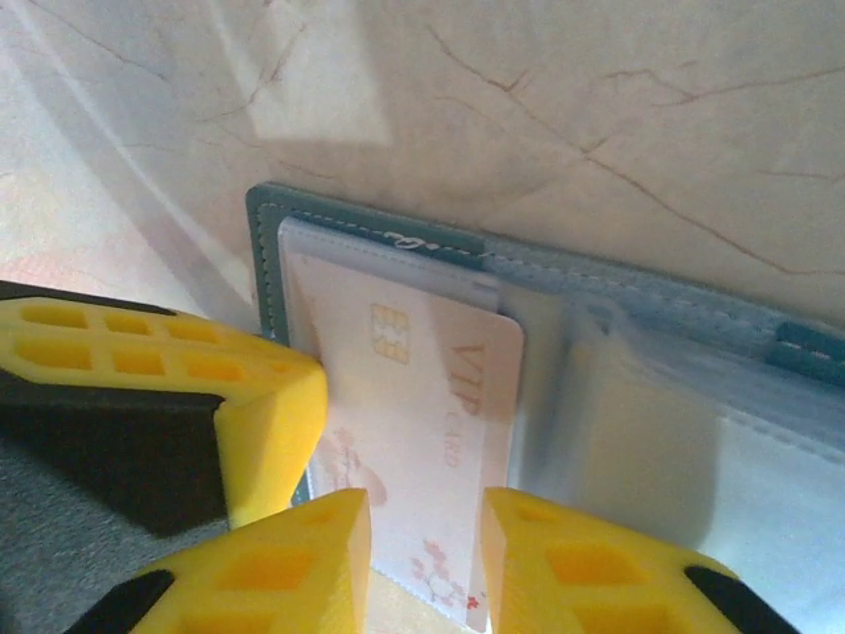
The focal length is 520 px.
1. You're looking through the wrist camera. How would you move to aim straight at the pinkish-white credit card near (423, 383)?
0.0 centimetres to the left and 1.6 centimetres up
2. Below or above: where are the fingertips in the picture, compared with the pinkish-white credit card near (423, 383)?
below
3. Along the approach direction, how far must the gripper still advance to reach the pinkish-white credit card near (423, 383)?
1.8 centimetres
